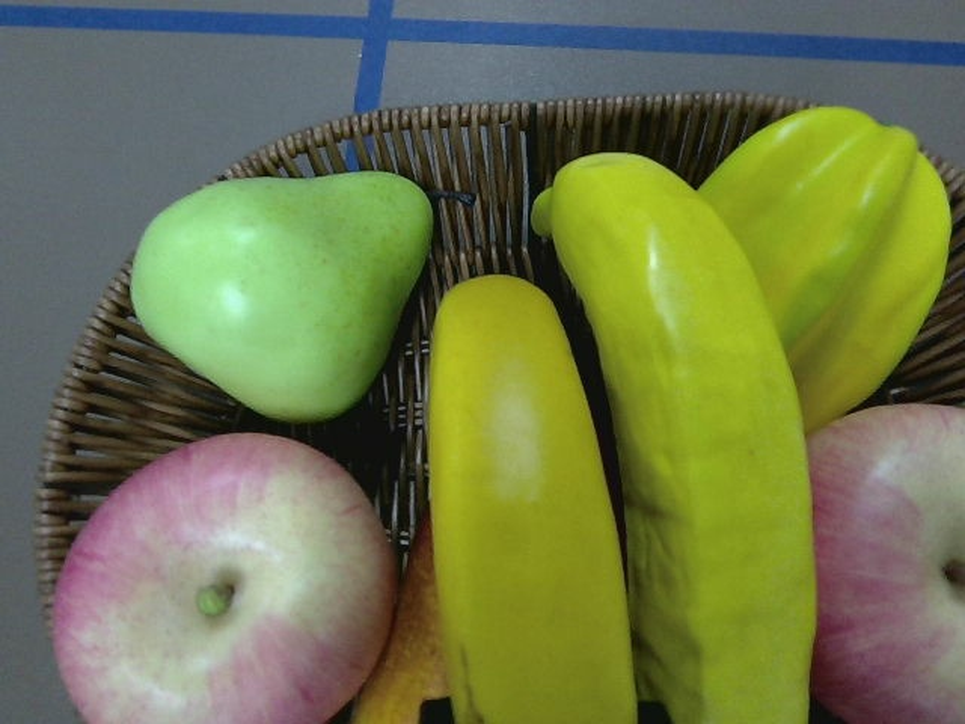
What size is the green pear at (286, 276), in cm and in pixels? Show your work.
Actual span ≈ 7.2 cm
Opposite edges: (151, 221), (397, 322)
Apparent span = √((397 - 151)² + (322 - 221)²) = 266 px
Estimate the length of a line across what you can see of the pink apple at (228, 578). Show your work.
Actual span ≈ 7.9 cm
Opposite edges: (59, 578), (395, 578)
Apparent span = 395 - 59 = 336 px
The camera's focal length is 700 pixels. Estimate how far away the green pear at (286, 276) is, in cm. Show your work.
Distance from the camera = focal length · actual span / apparent span = 700 · 7.2 / 266 = 18.9 cm
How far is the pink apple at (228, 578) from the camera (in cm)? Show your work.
Distance from the camera = focal length · actual span / apparent span = 700 · 7.9 / 336 = 16.5 cm
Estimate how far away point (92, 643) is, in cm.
15.3
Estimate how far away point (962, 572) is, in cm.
15.6
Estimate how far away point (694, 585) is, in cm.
14.4
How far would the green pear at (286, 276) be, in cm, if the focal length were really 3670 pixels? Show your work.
Distance from the camera = focal length · actual span / apparent span = 3670 · 7.2 / 266 = 99.3 cm
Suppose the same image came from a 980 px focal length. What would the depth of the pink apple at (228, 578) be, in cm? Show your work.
Distance from the camera = focal length · actual span / apparent span = 980 · 7.9 / 336 = 23.0 cm
